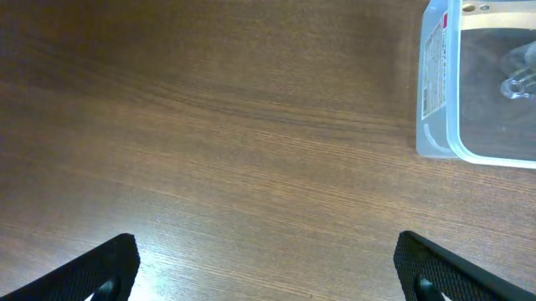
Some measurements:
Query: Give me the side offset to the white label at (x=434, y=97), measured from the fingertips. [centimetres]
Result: Right: 14.2 centimetres.
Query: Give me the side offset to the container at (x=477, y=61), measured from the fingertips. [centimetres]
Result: Right: 22.1 centimetres.
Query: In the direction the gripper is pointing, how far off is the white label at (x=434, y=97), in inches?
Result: Roughly 6.2 inches.
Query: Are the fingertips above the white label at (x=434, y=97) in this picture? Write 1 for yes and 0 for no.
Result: 0.
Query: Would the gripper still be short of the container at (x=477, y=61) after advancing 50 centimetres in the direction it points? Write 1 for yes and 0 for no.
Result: 0
